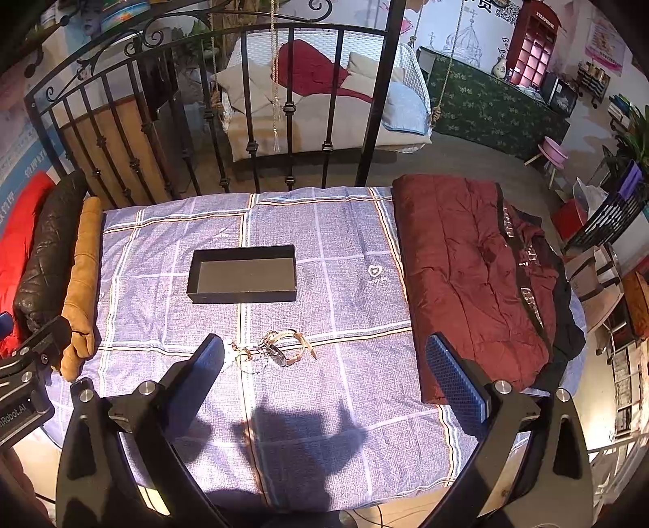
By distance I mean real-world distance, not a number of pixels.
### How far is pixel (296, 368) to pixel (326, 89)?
56.8 in

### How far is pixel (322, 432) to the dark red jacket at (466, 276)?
14.4 in

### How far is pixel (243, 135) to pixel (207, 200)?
26.7 in

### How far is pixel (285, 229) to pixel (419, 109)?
44.9 in

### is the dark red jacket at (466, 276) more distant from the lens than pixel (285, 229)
nope

